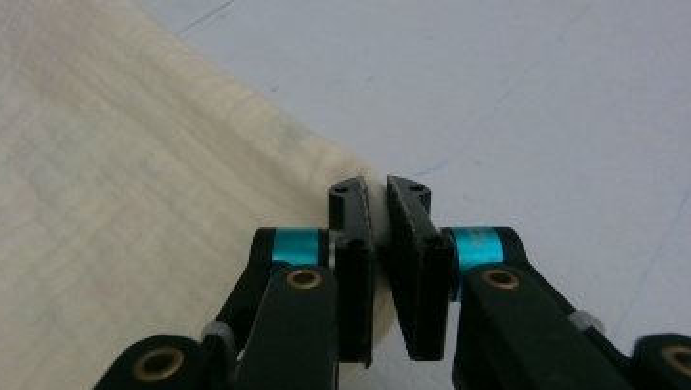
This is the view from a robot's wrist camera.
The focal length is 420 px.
The picture puts the point at (571, 62) at a depth of 7 in.
The distance between the lens and the point at (626, 117) is 7 in.
The estimated depth of the point at (684, 130) from the camera is 6 in.
The point at (454, 257) lies at roughly 3 in from the camera.
